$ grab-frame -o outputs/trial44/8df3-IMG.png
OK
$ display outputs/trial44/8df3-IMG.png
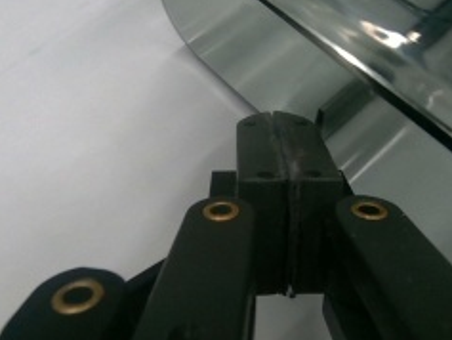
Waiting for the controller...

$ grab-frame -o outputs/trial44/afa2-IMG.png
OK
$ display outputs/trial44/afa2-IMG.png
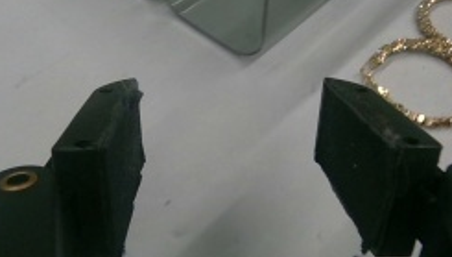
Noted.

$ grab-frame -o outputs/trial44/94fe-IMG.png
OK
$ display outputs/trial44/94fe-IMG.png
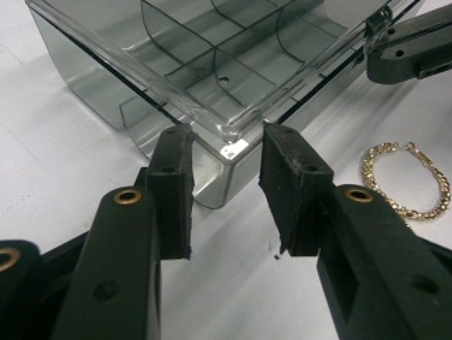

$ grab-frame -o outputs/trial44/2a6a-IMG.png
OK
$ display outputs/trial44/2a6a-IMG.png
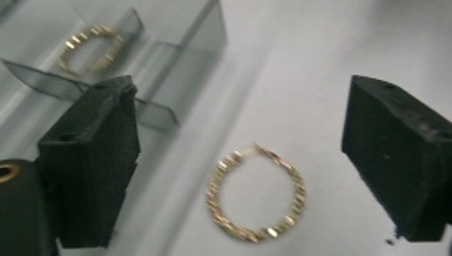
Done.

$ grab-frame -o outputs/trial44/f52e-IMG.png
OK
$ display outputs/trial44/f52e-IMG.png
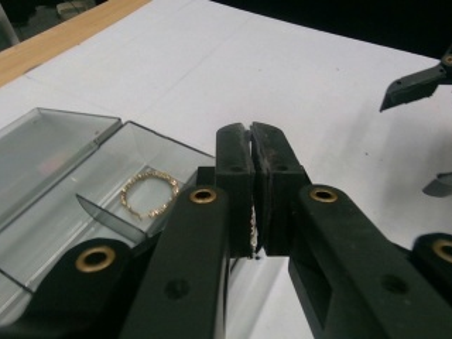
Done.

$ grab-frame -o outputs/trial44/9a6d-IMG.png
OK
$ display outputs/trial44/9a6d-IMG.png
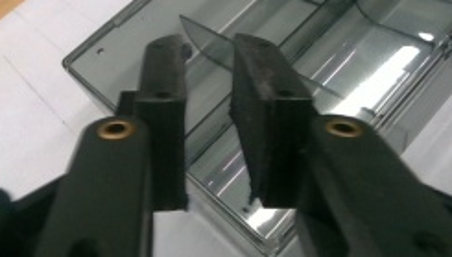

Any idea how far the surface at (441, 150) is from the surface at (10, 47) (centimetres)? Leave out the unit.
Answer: 27.6
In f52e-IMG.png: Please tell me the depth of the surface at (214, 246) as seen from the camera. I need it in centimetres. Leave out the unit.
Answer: 6.2
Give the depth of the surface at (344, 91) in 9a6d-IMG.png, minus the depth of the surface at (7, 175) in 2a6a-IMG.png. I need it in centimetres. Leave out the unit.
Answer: 10.9
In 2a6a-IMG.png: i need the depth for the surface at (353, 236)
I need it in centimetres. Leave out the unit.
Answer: 15.0
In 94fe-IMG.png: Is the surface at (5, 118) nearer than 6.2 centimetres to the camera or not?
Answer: no
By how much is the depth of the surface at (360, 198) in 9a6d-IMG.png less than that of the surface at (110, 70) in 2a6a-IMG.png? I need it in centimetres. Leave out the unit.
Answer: 15.9
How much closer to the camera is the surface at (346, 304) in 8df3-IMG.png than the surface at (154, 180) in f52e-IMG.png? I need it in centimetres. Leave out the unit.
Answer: 17.1
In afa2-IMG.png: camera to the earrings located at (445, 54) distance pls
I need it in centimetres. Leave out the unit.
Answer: 17.2
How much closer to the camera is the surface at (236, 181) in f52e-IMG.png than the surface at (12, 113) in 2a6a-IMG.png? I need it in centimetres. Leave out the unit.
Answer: 13.2
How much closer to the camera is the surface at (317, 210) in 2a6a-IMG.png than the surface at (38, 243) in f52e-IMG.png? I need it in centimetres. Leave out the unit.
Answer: 4.7
